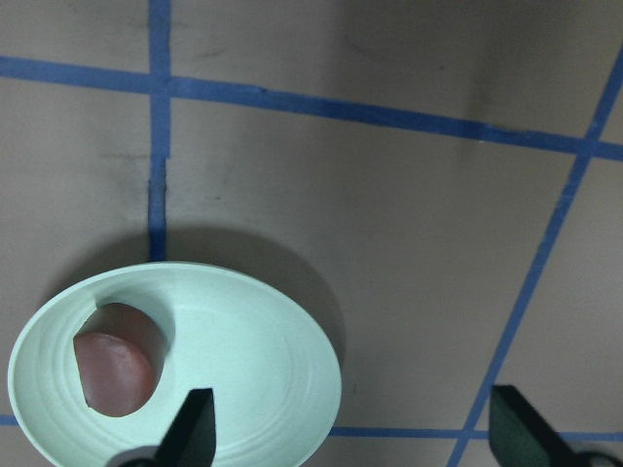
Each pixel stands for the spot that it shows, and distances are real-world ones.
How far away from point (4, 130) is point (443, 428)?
13.96 inches

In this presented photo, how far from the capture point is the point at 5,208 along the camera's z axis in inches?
9.52

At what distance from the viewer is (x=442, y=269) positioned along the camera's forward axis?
28.9 centimetres

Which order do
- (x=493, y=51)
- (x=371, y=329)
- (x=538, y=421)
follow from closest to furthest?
(x=538, y=421)
(x=493, y=51)
(x=371, y=329)

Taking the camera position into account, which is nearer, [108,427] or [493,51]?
[493,51]

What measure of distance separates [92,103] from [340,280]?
0.169m

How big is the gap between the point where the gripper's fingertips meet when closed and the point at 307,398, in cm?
15.9

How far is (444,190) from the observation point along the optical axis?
0.264 m

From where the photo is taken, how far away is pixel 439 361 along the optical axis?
0.324 metres

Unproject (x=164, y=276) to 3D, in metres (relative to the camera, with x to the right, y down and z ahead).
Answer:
(-0.086, 0.025, 0.258)

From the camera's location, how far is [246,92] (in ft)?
0.752

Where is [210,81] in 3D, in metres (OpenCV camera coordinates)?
(-0.052, -0.076, 0.225)

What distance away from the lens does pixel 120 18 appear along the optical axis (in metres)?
0.209

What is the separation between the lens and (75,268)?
261 millimetres

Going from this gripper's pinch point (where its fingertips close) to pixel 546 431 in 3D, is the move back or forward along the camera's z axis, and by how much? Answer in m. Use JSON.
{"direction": "back", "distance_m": 0.045}

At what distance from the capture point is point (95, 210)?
0.248 metres

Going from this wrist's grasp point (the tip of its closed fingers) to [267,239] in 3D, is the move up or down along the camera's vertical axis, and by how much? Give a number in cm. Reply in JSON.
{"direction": "up", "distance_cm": 5.4}

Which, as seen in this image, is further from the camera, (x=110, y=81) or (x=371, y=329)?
(x=371, y=329)

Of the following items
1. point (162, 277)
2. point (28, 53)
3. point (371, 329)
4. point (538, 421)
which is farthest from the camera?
point (371, 329)

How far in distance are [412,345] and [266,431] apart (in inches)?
4.80

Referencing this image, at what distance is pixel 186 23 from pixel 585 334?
1.084ft

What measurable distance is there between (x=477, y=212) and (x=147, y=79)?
0.199 metres

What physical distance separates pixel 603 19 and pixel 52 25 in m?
0.272

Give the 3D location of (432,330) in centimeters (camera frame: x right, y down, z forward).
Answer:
(8.1, 6.7, 31.0)

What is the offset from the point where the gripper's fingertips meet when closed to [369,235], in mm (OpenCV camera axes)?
(21, -56, 112)

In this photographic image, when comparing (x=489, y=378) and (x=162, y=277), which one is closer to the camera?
(x=162, y=277)

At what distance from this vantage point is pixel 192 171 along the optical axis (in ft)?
0.801
